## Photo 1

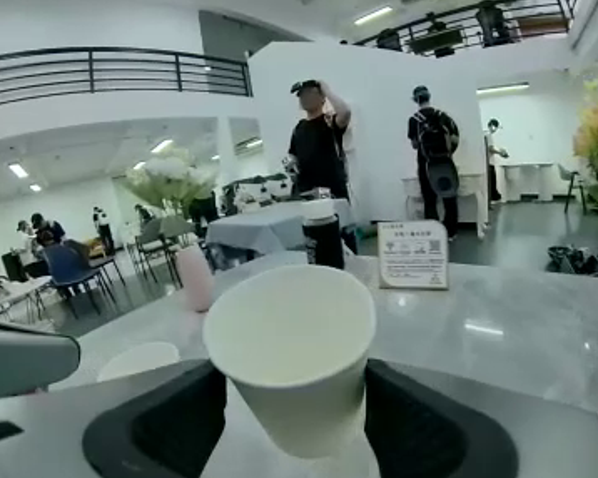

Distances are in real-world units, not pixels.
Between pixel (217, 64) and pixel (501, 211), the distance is 5.78 meters.
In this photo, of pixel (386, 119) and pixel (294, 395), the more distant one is pixel (386, 119).
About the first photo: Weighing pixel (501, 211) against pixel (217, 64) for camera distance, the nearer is pixel (501, 211).
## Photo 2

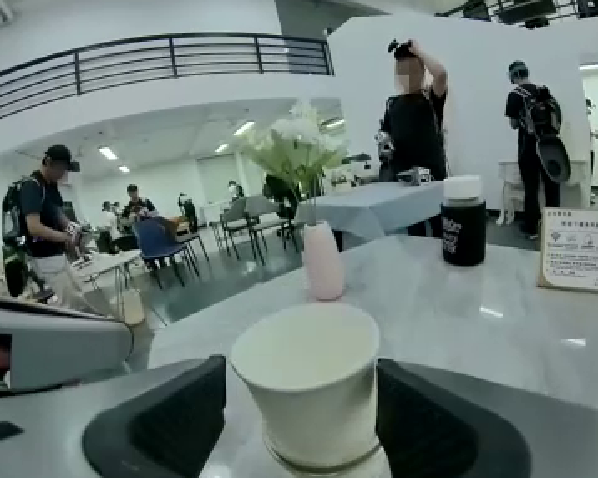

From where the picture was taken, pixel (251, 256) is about 3.39 meters away.
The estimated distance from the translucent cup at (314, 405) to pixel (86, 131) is 4.56 meters.
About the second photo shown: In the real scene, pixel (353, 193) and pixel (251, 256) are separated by 2.12 meters, point to point.
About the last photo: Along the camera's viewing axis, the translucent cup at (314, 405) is 0.08 meters out.
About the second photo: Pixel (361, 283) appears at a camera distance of 0.45 meters.
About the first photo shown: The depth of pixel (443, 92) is 2.76 meters.
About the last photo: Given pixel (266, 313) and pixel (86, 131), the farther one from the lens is pixel (86, 131).
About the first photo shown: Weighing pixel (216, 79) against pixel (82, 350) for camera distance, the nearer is pixel (82, 350).
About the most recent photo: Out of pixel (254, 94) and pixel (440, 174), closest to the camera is pixel (440, 174).
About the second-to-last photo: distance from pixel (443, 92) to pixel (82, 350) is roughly 3.93 meters
